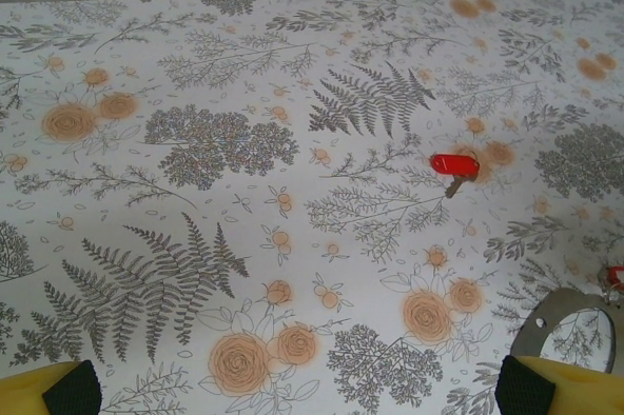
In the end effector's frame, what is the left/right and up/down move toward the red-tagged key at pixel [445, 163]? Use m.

In the gripper's own frame, pointing the fingers straight at the red-tagged key at pixel [445, 163] calls for a shift of 0.145 meters right and 0.044 meters down.

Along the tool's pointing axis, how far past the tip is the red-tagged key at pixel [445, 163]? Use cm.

Projected onto the approach axis, the distance from the fingertips to the red-tagged key at pixel [445, 163] comes to 31.0 centimeters.

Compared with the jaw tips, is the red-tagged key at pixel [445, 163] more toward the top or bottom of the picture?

The red-tagged key at pixel [445, 163] is closer to the top edge than the jaw tips.

